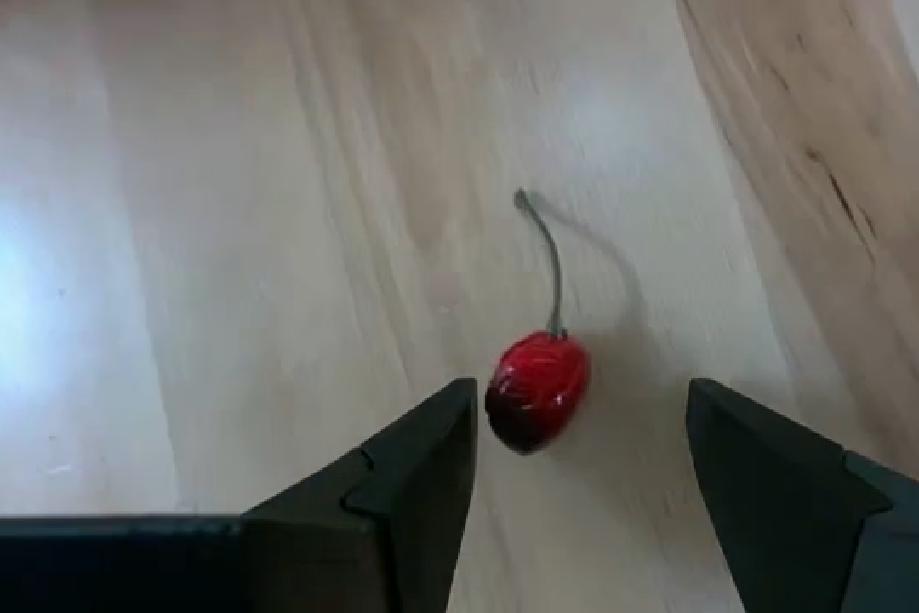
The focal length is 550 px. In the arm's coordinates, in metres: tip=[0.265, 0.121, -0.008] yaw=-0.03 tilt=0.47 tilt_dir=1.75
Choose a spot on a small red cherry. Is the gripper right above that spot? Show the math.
Small red cherry: pixel (538, 390)
Going straight down, the gripper lands at: (594, 405)
Offset right in the image ≈ -0.010 m
Offset up in the image ≈ 0.004 m
Image right, in the arm's axes = (cos(yaw), sin(yaw)) = (cos(-0.03), sin(-0.03)) = (1.000, -0.030)
Image up, in the arm's axes = (-sin(yaw), cos(yaw)) = (0.030, 1.000)
Move = offset right · image right + offset up · image up = -0.010 · (1.000, -0.030) + 0.004 · (0.030, 1.000) = (-0.010, 0.004) m
Goal = tip + move = (0.265, 0.121) + (-0.010, 0.004) = (0.255, 0.125) m
Length of the move = √((-0.010)² + 0.004²) = 0.011 m
Lined up (within 0.02 m)? 0.011 < 0.02, so yes
